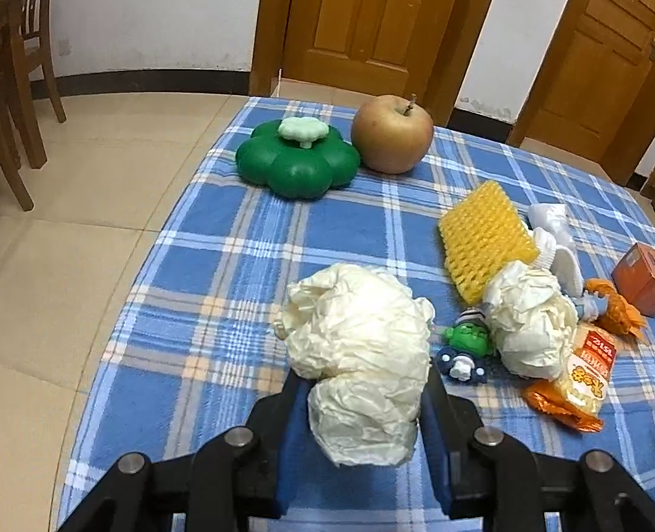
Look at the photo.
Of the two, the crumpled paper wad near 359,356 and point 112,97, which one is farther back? Point 112,97.
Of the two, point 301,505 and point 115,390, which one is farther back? Point 115,390.
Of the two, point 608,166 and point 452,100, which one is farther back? Point 608,166.
